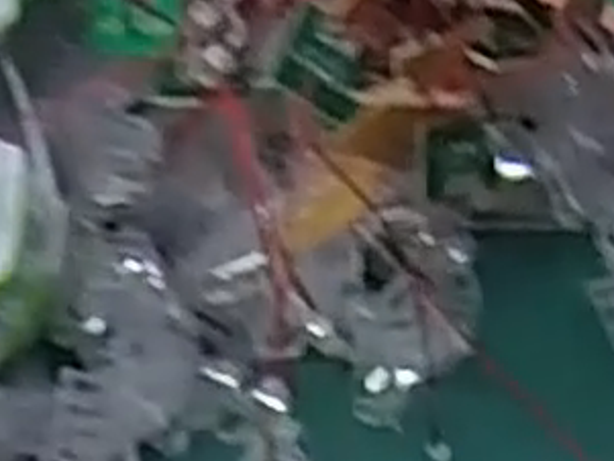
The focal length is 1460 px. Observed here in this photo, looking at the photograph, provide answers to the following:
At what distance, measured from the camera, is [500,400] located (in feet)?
1.251

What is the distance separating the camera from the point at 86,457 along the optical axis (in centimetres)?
36.8

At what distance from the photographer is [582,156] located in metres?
0.386

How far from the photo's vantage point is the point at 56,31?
40.6cm

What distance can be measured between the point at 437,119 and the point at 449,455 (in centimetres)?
8.5

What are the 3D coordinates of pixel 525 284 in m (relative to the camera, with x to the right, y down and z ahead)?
(0.059, 0.014, 0.393)

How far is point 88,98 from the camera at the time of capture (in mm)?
393

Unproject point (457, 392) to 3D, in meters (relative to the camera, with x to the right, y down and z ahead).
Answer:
(0.040, 0.043, 0.383)

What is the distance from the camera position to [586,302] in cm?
38.4

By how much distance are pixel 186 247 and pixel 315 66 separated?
6.3 cm

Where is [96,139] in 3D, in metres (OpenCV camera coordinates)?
(-0.053, -0.022, 0.381)

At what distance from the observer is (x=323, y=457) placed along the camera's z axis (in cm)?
38.2

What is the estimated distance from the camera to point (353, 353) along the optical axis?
0.386m

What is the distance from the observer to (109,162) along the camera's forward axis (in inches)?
14.75
